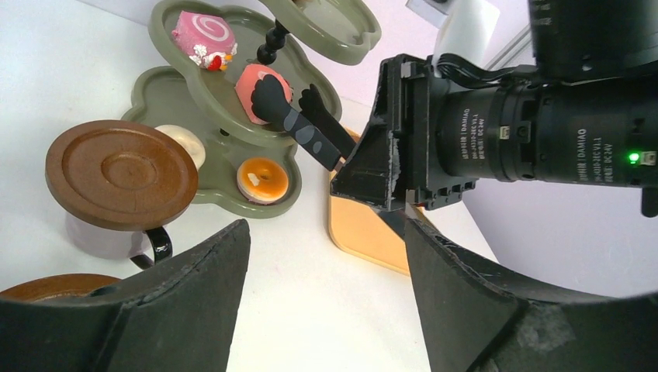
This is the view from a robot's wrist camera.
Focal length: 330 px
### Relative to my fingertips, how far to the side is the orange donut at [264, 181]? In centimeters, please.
8.6 cm to the left.

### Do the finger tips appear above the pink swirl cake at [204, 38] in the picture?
No.

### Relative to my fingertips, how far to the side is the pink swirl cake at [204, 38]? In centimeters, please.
12.5 cm to the left.

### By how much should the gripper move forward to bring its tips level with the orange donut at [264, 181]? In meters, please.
About 0.207 m.

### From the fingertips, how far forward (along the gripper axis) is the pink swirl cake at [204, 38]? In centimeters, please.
About 24.7 cm.

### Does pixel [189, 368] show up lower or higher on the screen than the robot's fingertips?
Lower.

